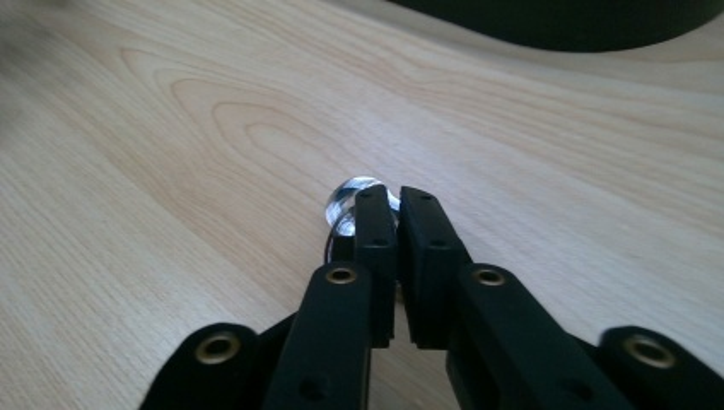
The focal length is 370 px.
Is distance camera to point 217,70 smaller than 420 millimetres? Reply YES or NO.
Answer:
YES
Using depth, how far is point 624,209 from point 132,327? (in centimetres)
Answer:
about 16.5 centimetres
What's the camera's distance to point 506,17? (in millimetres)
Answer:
about 148 millimetres
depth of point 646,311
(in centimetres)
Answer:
about 10.4 centimetres
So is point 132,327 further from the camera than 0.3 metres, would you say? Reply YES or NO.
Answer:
NO
